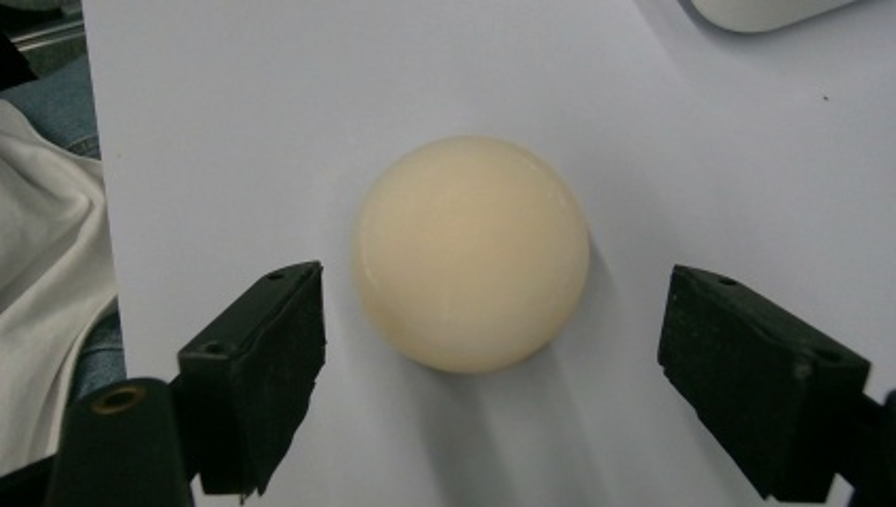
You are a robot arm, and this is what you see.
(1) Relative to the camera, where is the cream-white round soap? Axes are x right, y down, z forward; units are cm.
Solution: (0.7, 0.2, 12.0)
